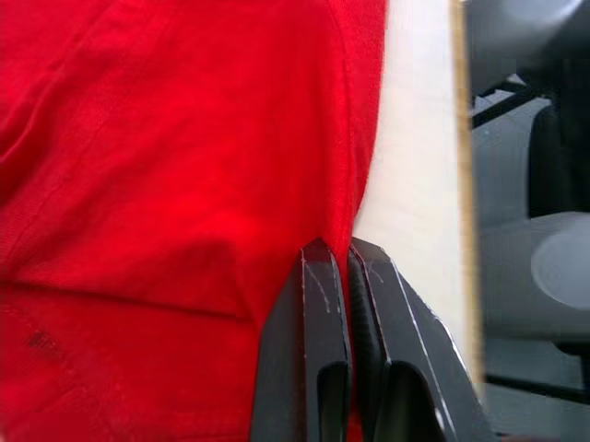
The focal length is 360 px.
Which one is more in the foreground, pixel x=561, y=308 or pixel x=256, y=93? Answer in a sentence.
Pretty sure it's pixel x=256, y=93.
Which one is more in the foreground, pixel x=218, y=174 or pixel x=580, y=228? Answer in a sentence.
Pretty sure it's pixel x=218, y=174.
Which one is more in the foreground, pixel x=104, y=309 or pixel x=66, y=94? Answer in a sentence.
Pretty sure it's pixel x=104, y=309.
